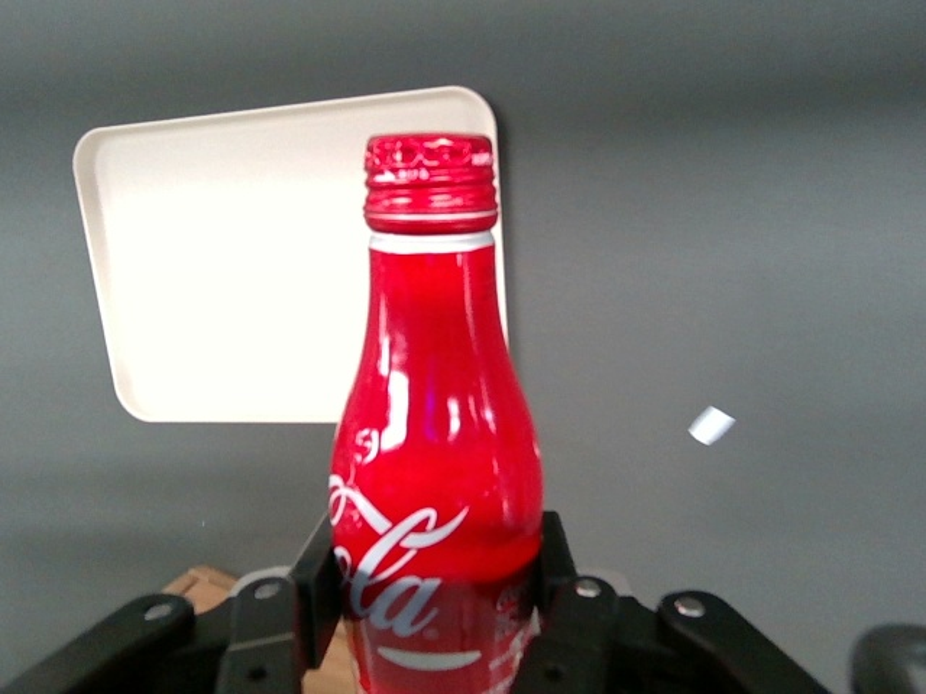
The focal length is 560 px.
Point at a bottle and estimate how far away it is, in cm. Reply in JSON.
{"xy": [436, 485], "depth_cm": 11.0}
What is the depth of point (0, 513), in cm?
59.3
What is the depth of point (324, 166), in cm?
45.6
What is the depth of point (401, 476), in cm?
11.1
